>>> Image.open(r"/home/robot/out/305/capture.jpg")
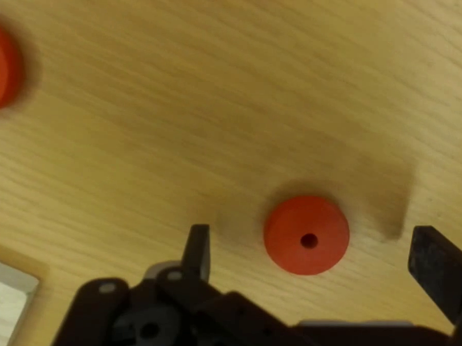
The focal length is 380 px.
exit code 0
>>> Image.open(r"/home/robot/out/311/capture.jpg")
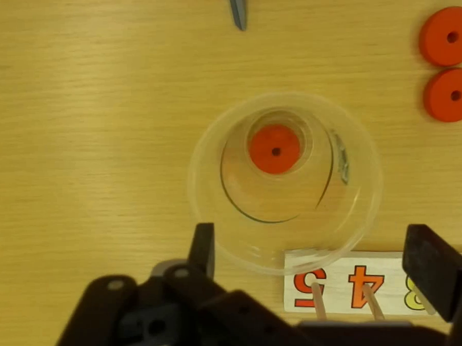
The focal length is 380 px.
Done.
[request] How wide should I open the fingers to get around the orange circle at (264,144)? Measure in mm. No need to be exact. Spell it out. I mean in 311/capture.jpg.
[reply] Thirty-five millimetres
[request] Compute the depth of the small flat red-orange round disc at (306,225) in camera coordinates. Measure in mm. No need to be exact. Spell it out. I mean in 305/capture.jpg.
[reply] One hundred fifty-nine millimetres
